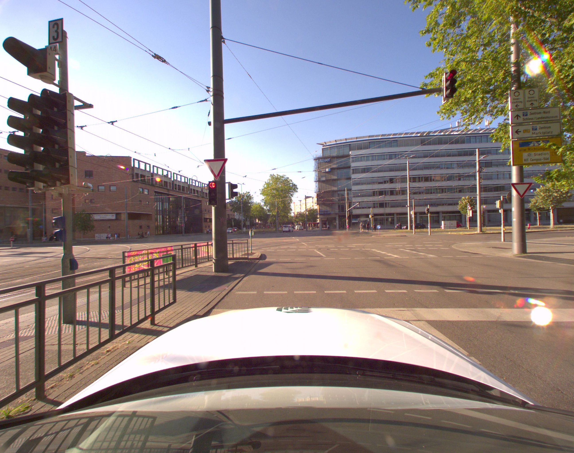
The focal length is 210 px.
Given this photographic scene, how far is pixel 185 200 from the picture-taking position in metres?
69.9

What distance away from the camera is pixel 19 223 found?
52138 mm

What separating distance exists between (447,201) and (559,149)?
5582 centimetres

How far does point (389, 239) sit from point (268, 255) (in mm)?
13994

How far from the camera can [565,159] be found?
11490 mm

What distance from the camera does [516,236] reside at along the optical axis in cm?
2007

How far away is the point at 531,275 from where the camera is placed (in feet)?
20.9

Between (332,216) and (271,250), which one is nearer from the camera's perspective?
(271,250)

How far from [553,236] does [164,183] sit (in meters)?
79.9

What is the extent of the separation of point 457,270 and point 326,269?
424 cm

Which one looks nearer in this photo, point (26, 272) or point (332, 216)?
point (26, 272)

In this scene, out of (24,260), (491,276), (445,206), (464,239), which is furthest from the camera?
(445,206)

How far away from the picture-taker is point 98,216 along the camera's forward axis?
171ft

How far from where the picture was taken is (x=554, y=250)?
10505mm

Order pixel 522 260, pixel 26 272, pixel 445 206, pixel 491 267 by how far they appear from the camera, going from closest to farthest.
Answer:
pixel 491 267, pixel 522 260, pixel 26 272, pixel 445 206

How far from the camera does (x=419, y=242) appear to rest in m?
17.2

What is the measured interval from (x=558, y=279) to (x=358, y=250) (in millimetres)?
7934

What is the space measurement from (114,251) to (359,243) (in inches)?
796

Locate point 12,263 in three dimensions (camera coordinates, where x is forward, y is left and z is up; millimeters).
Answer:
(12252, 15920, -2160)

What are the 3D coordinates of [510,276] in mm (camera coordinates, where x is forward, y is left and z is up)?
(6291, -6425, -1478)

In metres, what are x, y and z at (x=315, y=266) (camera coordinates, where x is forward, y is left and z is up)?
(8.20, -0.92, -1.56)

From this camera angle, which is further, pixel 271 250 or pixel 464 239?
pixel 464 239

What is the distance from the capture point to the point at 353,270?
7.27 m
